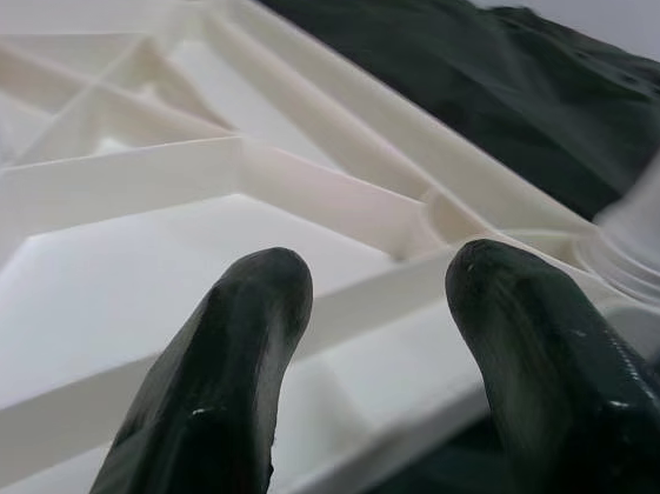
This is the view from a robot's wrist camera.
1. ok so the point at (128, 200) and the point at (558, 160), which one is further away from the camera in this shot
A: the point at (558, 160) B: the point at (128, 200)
A
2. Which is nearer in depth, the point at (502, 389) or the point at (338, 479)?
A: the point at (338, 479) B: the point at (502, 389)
B
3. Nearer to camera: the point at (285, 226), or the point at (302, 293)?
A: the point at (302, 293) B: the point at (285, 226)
A
